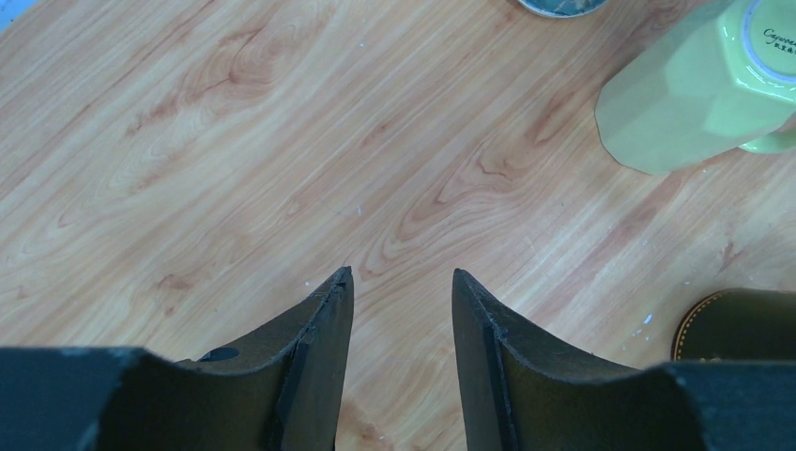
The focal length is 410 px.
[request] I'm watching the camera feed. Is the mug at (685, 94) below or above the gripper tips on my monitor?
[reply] Above
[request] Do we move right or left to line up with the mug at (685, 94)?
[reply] Right
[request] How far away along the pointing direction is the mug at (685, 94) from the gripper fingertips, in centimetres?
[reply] 11.0 centimetres
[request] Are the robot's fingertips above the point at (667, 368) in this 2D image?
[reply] Yes
